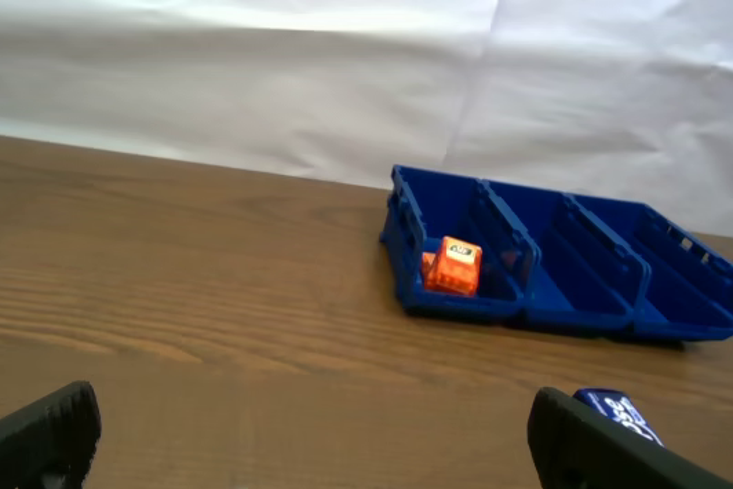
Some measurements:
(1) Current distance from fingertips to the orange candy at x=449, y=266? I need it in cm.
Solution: 32.1 cm.
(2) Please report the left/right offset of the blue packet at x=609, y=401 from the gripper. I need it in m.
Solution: Right: 0.202 m.
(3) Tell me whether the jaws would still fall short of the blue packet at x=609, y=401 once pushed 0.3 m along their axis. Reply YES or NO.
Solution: NO.
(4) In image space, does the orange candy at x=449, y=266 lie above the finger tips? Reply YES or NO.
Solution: YES.
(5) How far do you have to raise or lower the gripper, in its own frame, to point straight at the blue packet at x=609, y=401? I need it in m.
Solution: Down: 0.158 m.
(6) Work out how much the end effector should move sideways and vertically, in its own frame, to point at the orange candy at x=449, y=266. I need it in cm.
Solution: Right: 10.9 cm; down: 11.4 cm.
